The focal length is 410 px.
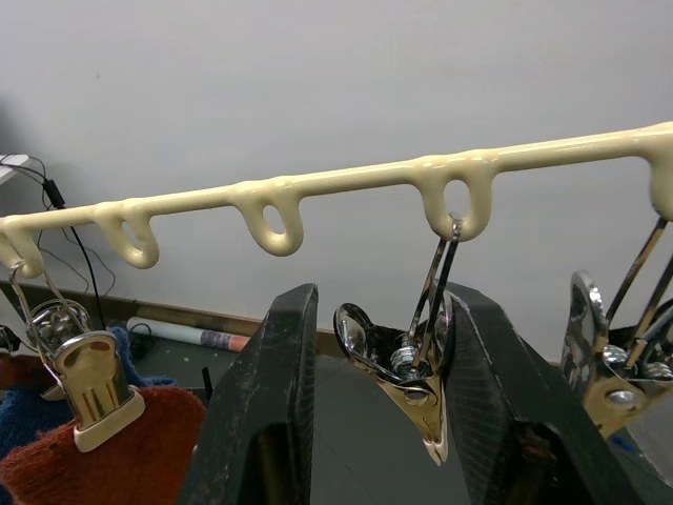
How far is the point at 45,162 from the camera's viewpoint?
0.990 m

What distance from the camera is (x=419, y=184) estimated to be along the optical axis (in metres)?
0.090

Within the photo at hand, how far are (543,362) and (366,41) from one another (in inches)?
29.46

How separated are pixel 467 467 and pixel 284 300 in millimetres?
48

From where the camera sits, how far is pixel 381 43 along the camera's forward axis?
70.9 centimetres

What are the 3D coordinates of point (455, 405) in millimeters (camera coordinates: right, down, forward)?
(23, 31, 81)

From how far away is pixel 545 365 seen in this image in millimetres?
69

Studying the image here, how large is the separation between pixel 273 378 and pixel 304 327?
14 millimetres

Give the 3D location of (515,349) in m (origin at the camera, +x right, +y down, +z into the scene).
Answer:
(0.031, 0.017, 0.071)

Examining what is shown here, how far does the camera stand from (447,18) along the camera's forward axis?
666 millimetres

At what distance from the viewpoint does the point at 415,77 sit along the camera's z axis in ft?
2.384

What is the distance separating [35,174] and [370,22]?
809 millimetres

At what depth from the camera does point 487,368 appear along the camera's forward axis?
0.069m

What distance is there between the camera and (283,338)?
0.074m

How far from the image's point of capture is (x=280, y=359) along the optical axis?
70mm

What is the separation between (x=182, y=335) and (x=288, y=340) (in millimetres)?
1179

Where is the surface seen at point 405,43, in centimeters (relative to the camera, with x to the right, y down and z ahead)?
(11.8, -35.6, 70.2)
